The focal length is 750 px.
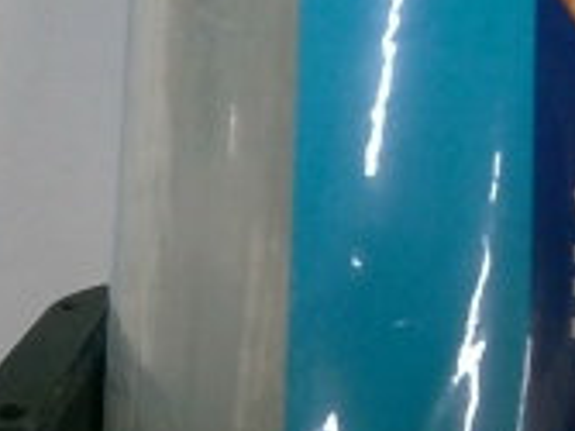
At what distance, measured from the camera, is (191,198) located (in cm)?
6.1

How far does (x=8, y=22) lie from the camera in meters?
0.13

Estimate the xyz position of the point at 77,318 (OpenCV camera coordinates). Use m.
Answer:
(-0.024, 0.012, 0.083)

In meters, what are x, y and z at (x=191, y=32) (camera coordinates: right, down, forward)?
(-0.008, -0.015, 0.063)

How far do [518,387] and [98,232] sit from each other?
81 mm

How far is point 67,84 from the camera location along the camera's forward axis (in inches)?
4.89

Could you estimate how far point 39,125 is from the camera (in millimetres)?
123

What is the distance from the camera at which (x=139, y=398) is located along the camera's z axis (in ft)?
0.21

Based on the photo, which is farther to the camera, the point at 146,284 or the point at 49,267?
the point at 49,267

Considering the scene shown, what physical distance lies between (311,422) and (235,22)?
0.105 ft

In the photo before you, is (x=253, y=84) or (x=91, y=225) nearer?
(x=253, y=84)

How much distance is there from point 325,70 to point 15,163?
0.08 m

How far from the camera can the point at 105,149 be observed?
12.2 cm

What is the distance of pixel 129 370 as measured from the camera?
0.212 feet

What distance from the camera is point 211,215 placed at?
6.0 cm

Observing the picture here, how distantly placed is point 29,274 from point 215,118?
7.1 centimetres

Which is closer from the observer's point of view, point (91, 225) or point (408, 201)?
point (408, 201)
